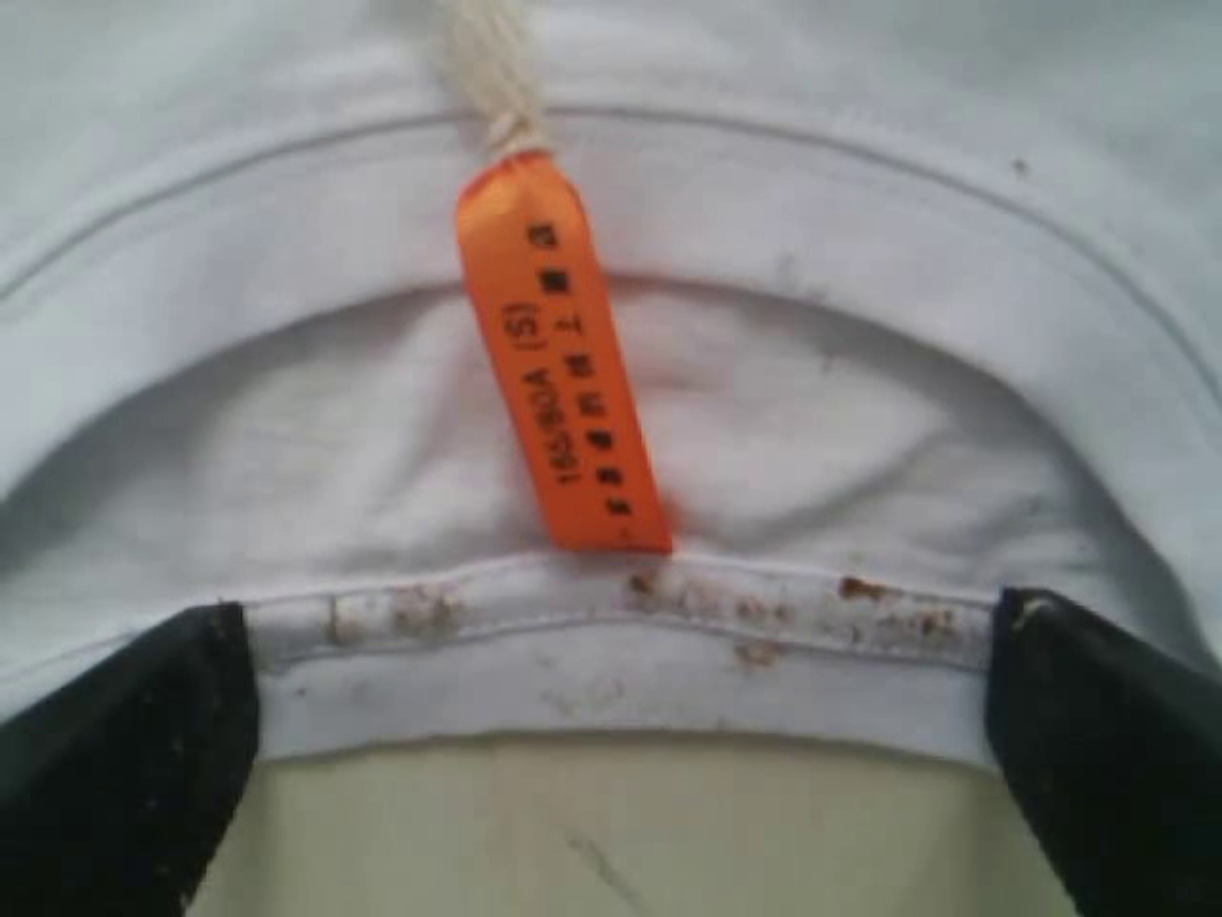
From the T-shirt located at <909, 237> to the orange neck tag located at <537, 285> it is 44 mm.
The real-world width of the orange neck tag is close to 13 mm.
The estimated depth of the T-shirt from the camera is 105 mm.
